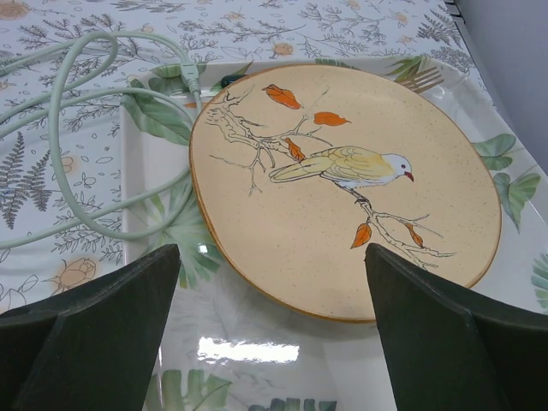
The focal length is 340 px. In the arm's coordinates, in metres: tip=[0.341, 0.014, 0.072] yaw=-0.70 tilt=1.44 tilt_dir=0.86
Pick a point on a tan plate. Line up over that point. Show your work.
Tan plate: at (342, 189)
Going straight down, the gripper lands at: (264, 276)
Gap right in the picture ≈ 0.054 m
Gap up in the picture ≈ 0.070 m
Picture right, in the arm's axes = (cos(yaw), sin(yaw)) = (cos(-0.70), sin(-0.70)) = (0.765, -0.644)
Picture up, in the arm's axes = (-sin(yaw), cos(yaw)) = (0.644, 0.765)
Move = gap right × picture right + gap up × picture up = 0.054 × (0.765, -0.644) + 0.070 × (0.644, 0.765) = (0.086, 0.019) m
New position = tip + move = (0.341, 0.014) + (0.086, 0.019) = (0.427, 0.033) m
Distance to move = √(0.086² + 0.019²) = 0.088 m
Lined up before moving (within 0.02 m)? 0.088 ≥ 0.02, so no
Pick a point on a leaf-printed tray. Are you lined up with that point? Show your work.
Leaf-printed tray: at (514, 197)
Going straight down, the gripper lands at: (264, 276)
Gap right in the picture ≈ 0.200 m
Gap up in the picture ≈ 0.086 m
Picture right, in the arm's axes = (cos(yaw), sin(yaw)) = (cos(-0.70), sin(-0.70)) = (0.765, -0.644)
Picture up, in the arm's axes = (-sin(yaw), cos(yaw)) = (0.644, 0.765)
Move = gap right × picture right + gap up × picture up = 0.200 × (0.765, -0.644) + 0.086 × (0.644, 0.765) = (0.208, -0.063) m
New position = tip + move = (0.341, 0.014) + (0.208, -0.063) = (0.549, -0.049) m
Distance to move = √(0.208² + (-0.063)²) = 0.217 m
Lined up (within 0.02 m)? 0.217 ≥ 0.02, so no
